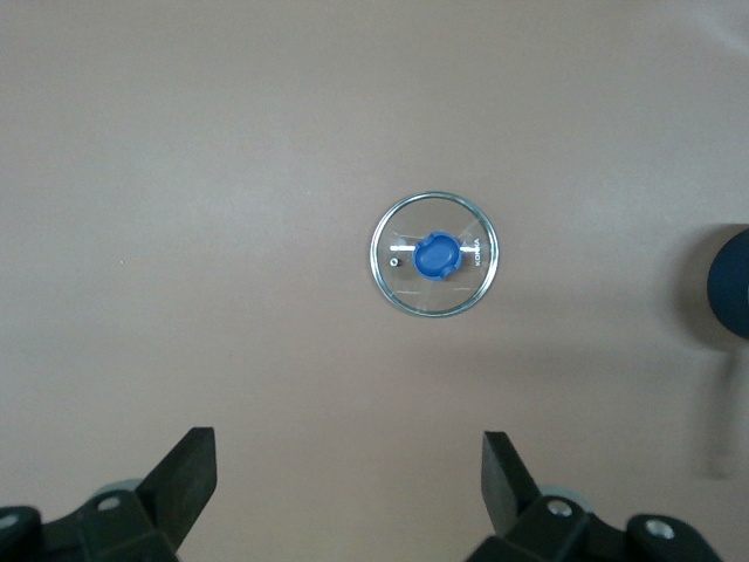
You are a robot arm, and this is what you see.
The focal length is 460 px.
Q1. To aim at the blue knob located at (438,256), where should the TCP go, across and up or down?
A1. Right: 8.6 cm / up: 6.3 cm.

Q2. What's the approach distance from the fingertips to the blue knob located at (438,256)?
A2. 41.8 cm.

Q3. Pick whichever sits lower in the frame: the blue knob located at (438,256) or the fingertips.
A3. The fingertips.

